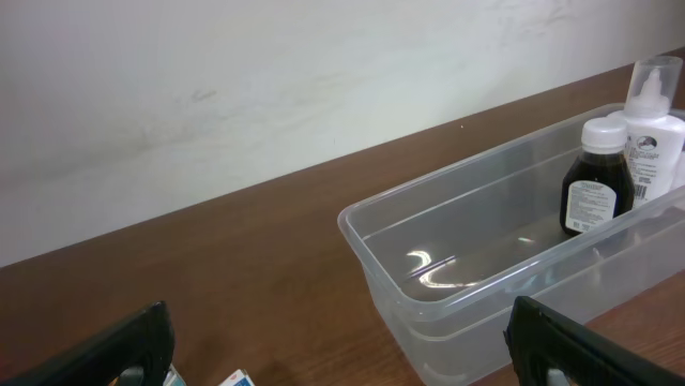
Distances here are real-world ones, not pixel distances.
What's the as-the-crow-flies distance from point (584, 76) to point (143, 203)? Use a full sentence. Between point (584, 76) and point (143, 203), the distance is 35.2 inches.
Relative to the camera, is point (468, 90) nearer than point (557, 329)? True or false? False
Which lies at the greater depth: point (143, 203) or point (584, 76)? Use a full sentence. Comparing point (143, 203) with point (584, 76), the object at greater depth is point (584, 76).
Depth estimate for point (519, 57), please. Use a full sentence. In this image, the depth of point (519, 57) is roughly 26.1 inches.
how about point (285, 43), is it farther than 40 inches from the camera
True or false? False
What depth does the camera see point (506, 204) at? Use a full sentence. From where the picture was taken, point (506, 204) is about 13.8 inches away.
